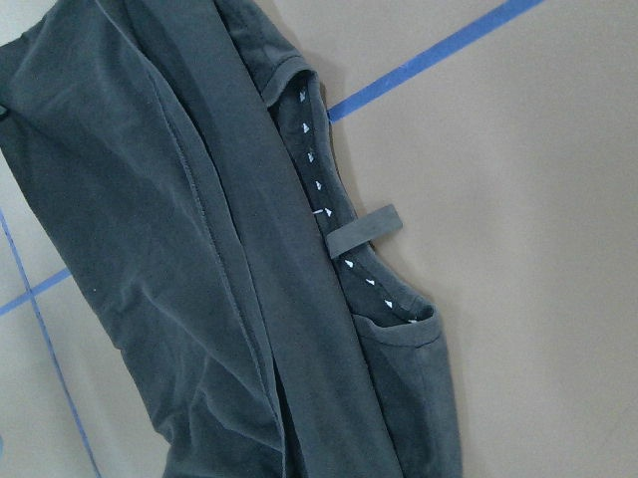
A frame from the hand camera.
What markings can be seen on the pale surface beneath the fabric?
The pale surface is marked with blue lines.
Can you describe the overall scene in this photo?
A dark blue-grey piece of fabric, probably a garment, lies folded diagonally across a pale surface. A short strip of similar material sticks out from its right side, near a row of small white marks. Blue lines run across the surface underneath.
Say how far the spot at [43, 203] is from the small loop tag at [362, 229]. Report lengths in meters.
0.347
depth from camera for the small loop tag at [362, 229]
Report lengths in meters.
0.303
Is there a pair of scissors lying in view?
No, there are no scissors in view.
